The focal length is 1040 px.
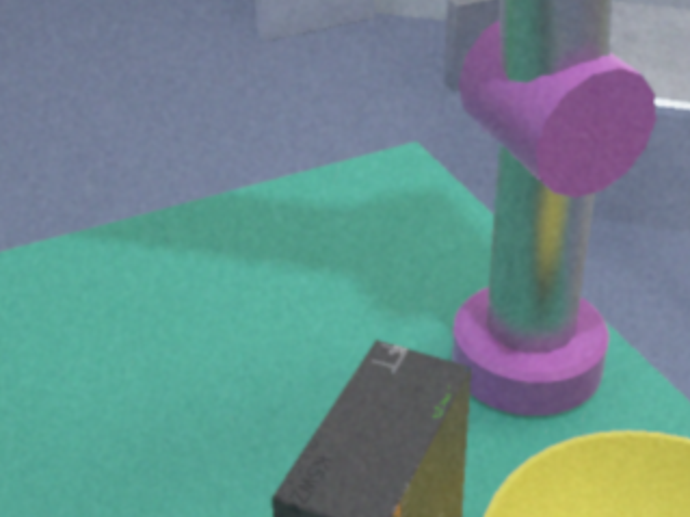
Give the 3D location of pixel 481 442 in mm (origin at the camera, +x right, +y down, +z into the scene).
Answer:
(79, 106, 599)

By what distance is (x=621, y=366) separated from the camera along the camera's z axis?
2.119 feet

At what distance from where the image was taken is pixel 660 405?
61.8cm

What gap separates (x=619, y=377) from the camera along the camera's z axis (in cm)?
63.8

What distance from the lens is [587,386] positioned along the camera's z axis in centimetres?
60.9

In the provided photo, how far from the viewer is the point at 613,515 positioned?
0.54 metres

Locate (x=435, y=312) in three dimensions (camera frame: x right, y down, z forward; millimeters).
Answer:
(61, 36, 693)

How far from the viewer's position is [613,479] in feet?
1.78

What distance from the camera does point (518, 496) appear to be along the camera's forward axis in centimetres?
51.9

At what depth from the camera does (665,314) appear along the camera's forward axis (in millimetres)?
2030

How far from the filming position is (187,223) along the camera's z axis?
0.78 metres
